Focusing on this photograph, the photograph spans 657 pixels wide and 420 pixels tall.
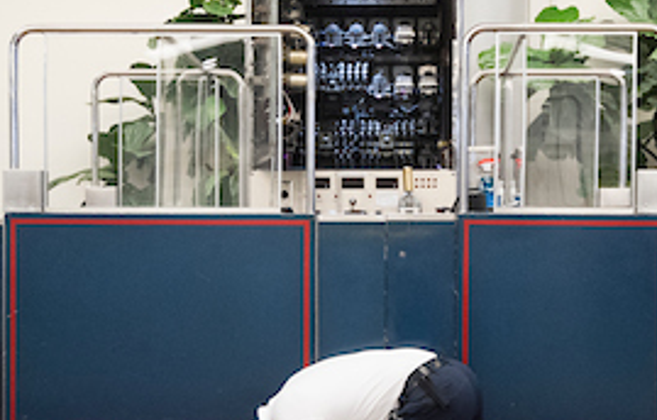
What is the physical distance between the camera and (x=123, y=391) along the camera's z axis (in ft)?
15.8

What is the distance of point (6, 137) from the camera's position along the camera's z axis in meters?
10.1

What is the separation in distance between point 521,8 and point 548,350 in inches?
214

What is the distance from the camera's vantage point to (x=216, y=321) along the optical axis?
15.8ft

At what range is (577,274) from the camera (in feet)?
15.5

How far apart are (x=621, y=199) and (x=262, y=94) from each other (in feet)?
7.40

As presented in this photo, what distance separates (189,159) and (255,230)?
1.15 m

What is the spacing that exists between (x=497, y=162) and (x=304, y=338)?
120 centimetres

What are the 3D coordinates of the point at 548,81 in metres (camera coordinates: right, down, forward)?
(1.27, -0.74, 6.33)

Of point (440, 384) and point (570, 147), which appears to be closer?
point (440, 384)

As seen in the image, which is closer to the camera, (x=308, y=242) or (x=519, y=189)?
(x=308, y=242)

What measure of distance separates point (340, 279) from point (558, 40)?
3.23m

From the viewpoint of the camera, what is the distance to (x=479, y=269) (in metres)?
4.75

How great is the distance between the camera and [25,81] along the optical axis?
33.3 feet

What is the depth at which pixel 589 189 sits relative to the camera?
584 centimetres

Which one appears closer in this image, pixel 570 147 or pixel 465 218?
pixel 465 218

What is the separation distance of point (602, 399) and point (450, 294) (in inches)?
30.7

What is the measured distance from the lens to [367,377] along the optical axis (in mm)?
4368

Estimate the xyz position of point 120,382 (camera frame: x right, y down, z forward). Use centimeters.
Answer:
(-89, 74, 483)

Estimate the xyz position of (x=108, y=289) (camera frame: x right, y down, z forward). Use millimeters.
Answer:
(-949, 341, 4824)

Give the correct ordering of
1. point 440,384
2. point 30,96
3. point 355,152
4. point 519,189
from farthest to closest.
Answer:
point 30,96
point 355,152
point 519,189
point 440,384

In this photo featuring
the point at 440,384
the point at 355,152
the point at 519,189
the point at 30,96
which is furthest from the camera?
the point at 30,96

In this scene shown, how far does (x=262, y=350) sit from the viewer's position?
15.7 feet
